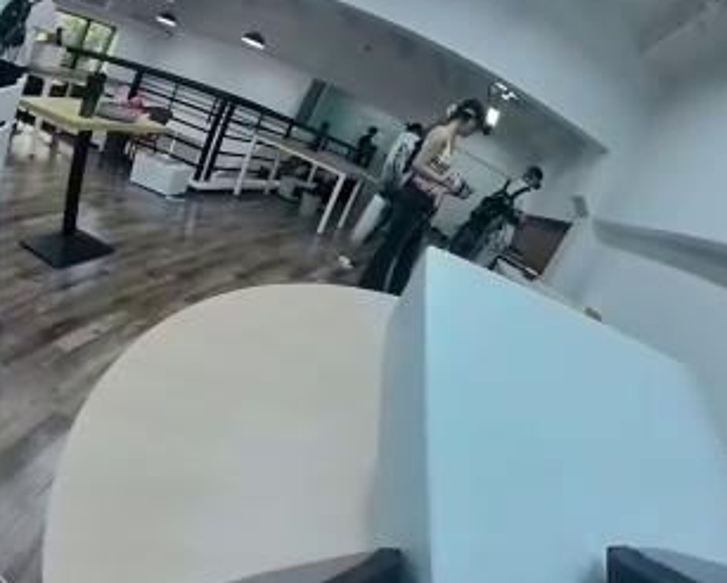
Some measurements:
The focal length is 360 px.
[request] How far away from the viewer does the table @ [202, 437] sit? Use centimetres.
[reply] 29.9 centimetres
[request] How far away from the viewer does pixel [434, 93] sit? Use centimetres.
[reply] 484.4 centimetres
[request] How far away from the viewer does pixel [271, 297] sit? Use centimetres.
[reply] 57.5 centimetres
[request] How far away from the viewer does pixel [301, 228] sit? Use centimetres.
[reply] 404.7 centimetres
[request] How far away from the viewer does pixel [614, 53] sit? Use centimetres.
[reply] 251.1 centimetres
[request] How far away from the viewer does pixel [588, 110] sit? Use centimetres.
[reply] 269.5 centimetres
